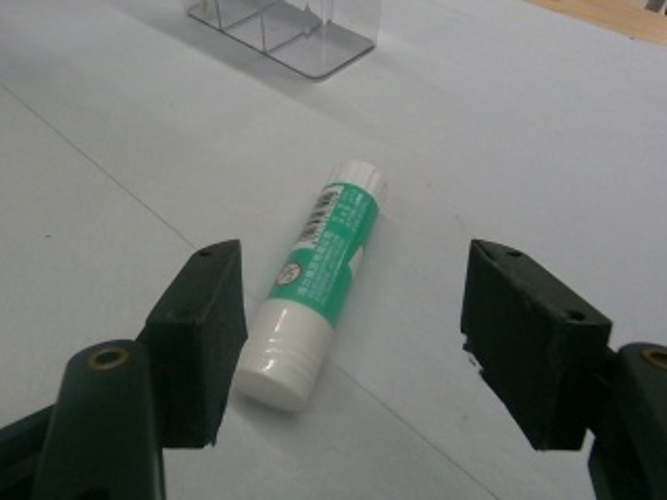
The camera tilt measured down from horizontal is 53 degrees.
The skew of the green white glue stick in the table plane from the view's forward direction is 18 degrees.
